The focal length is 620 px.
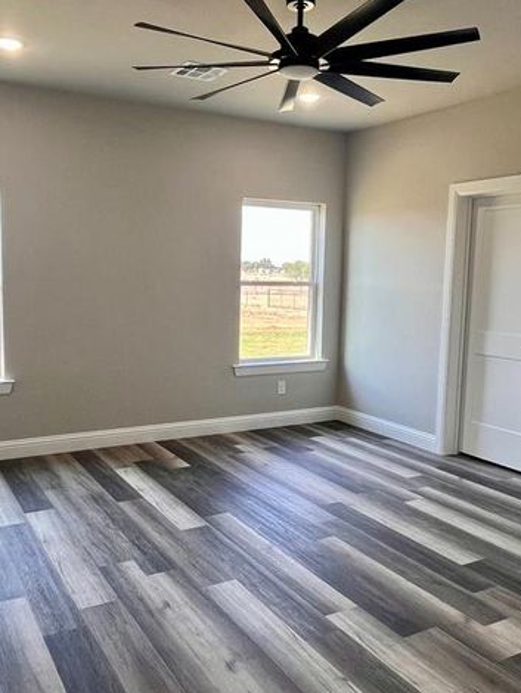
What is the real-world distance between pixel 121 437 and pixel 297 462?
4.85 feet

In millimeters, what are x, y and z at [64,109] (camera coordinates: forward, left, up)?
(4647, 1484, 1790)

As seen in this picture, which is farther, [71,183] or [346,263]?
[346,263]

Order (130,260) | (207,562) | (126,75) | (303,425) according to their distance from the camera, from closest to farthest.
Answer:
(207,562) < (126,75) < (130,260) < (303,425)

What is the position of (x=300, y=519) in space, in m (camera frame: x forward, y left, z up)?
(3.73, -0.24, -1.04)

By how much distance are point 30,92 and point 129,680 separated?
4.02m

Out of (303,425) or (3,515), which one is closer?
(3,515)

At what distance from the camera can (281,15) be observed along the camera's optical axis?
3.15 metres

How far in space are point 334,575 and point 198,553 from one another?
706 millimetres

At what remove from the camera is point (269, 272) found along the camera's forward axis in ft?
19.1

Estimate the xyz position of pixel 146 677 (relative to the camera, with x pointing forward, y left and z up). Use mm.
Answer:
(2252, 415, -1207)

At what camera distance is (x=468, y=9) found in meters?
3.09

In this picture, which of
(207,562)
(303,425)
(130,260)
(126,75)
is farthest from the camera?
(303,425)

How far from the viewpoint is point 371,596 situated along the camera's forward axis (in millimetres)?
2872

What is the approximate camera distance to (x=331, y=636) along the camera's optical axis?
8.36 ft

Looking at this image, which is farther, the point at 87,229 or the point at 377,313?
the point at 377,313

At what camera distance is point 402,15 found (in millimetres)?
3181

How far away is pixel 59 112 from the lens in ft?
15.2

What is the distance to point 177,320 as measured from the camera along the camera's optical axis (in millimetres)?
5309

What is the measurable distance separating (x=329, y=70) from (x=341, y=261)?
3326 millimetres

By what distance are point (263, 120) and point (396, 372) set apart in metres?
2.52

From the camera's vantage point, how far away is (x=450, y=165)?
4946 millimetres

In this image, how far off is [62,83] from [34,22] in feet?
3.96
